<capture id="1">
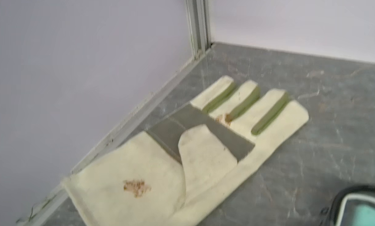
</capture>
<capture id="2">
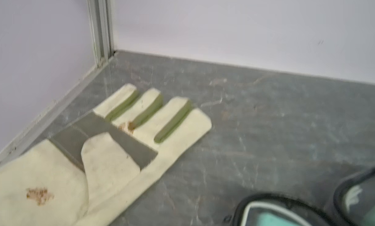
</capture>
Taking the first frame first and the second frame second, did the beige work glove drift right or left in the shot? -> left
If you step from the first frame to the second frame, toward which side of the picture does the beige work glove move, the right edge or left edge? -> left edge
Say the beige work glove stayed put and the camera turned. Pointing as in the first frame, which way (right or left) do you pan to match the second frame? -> right
